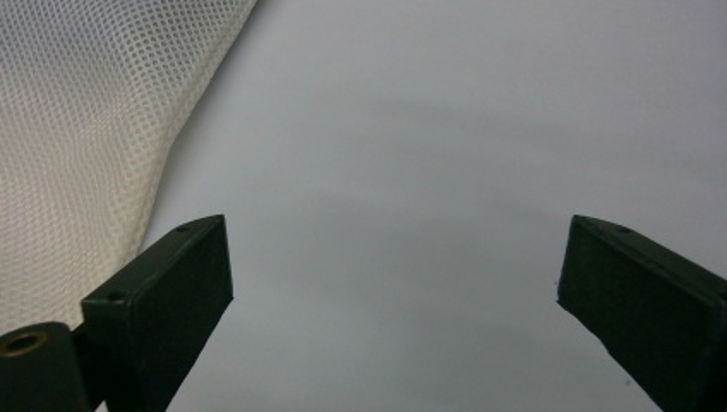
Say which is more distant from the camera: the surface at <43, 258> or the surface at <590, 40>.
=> the surface at <590, 40>
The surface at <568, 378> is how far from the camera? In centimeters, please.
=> around 13.2 centimeters
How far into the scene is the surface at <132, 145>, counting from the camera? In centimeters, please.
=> around 17.7 centimeters
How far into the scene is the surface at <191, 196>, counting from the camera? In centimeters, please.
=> around 17.6 centimeters
